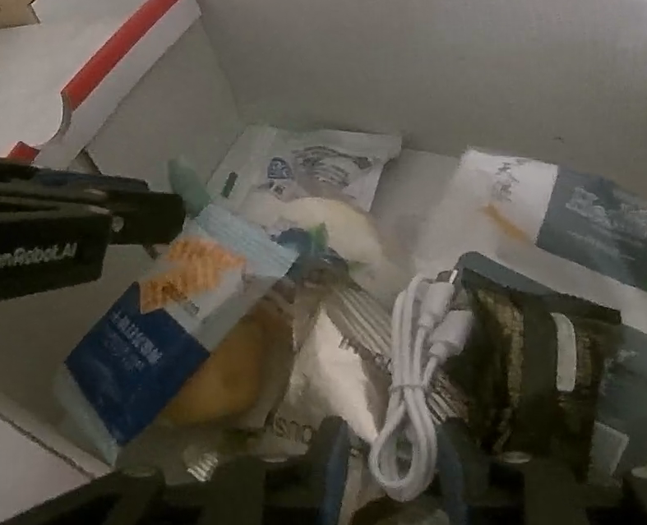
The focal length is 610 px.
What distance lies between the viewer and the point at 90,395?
199 millimetres

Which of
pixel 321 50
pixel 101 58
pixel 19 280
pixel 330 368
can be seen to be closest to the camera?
pixel 19 280

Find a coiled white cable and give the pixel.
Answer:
(419, 384)

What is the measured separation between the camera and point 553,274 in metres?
0.193

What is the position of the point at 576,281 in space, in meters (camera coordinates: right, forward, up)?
(0.083, 0.189, -0.006)

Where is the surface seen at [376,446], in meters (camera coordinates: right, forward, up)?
(0.015, 0.171, -0.053)

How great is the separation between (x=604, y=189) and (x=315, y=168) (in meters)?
0.153

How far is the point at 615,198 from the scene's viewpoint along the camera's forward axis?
190 mm

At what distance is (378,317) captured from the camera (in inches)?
8.04

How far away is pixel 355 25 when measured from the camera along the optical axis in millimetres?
257

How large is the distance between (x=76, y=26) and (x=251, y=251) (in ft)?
1.400

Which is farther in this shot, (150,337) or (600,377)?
(150,337)

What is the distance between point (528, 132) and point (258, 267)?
0.457ft

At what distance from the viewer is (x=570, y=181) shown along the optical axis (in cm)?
19.5

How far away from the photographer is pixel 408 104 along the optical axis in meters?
0.283

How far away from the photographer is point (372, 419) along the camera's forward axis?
0.184 meters

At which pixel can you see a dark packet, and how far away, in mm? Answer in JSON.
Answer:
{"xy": [537, 369], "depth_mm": 161}

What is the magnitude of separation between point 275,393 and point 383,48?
0.157m

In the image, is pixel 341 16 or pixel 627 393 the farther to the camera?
pixel 341 16
